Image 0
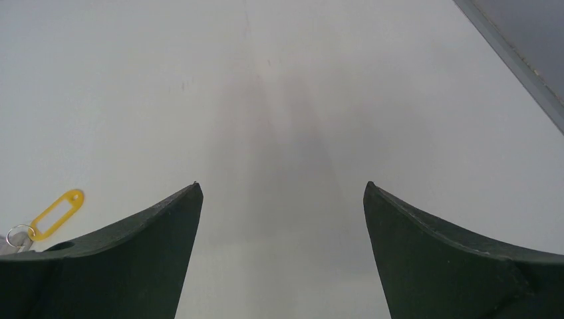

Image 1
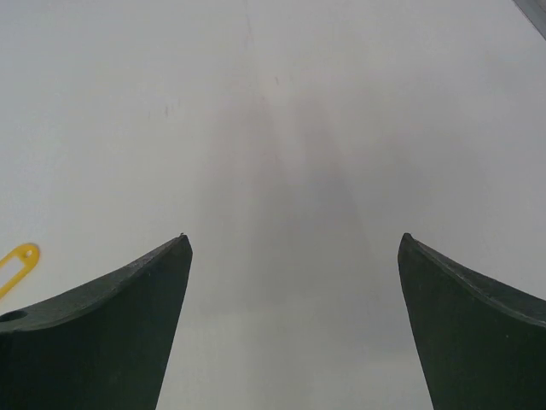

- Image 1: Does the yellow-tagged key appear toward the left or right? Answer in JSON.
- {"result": "left"}
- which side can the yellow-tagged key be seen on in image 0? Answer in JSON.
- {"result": "left"}
